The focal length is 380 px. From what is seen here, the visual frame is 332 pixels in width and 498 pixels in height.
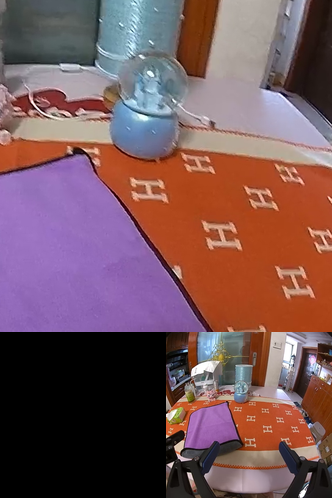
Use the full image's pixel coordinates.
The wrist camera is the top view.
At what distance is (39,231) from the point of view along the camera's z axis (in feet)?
1.256

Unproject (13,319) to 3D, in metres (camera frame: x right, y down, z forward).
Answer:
(-0.131, 0.136, 0.291)

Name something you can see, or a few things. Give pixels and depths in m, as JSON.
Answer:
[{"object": "purple towel", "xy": [35, 287], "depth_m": 0.325}]

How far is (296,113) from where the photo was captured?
88.2 centimetres

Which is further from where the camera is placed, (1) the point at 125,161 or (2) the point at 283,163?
(2) the point at 283,163

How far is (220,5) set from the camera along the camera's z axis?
82.1 cm

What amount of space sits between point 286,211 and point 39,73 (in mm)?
550

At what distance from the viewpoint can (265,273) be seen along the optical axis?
1.406ft

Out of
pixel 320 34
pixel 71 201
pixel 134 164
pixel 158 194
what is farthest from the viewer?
pixel 320 34

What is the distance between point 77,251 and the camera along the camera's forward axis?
0.376m

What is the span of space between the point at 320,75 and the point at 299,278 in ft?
10.362

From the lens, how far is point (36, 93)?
669 millimetres

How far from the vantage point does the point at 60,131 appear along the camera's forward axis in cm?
56.9

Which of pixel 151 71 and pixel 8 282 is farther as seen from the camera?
pixel 151 71

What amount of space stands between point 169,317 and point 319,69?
3.342 meters

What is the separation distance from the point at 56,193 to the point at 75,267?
0.113 meters

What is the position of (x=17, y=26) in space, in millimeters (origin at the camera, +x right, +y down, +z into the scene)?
(-310, -334, 783)

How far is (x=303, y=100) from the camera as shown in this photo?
333.8 centimetres
